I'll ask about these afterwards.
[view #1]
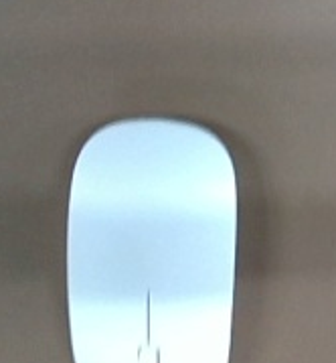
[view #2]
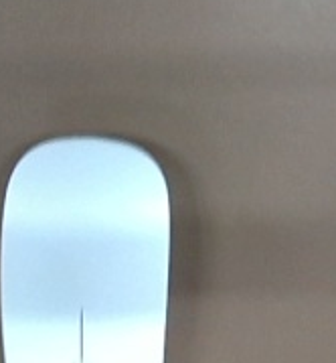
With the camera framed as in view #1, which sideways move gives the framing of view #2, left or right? Right.
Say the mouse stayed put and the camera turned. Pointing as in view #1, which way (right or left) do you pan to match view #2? Right.
